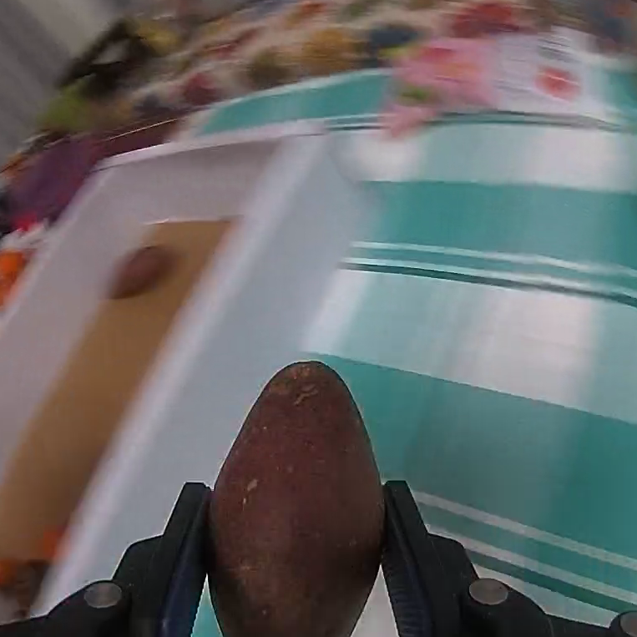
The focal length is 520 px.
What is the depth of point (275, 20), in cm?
102.5
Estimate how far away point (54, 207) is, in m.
1.034
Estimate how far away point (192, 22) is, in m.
1.269
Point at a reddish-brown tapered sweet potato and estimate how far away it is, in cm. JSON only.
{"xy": [295, 512], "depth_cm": 9.1}
